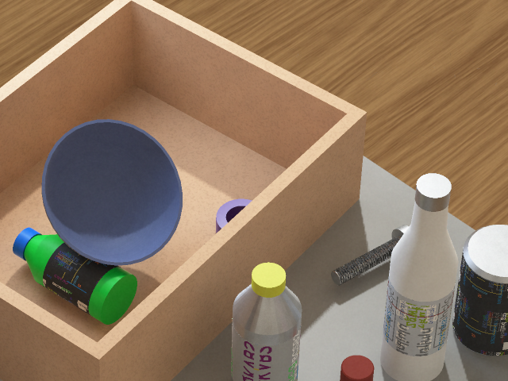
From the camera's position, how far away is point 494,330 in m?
1.843

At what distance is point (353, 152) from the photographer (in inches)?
76.75

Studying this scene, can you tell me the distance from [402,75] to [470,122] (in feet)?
0.505

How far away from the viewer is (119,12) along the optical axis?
2.034 metres

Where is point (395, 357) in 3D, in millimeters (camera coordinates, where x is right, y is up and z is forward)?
(130, -154, 1831)

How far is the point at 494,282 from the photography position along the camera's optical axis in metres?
1.798

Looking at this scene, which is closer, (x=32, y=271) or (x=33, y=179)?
(x=32, y=271)

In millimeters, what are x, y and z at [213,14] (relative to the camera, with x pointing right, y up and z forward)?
(-69, 302, 3413)

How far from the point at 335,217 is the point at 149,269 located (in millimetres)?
196

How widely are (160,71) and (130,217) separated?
22.1cm

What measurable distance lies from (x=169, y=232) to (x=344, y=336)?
0.633 feet

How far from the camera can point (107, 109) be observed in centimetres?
209.7

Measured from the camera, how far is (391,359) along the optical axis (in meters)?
1.837

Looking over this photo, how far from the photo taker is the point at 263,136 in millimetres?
2033

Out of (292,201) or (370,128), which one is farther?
(370,128)

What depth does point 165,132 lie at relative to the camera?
2074 millimetres

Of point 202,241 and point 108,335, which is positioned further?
point 202,241
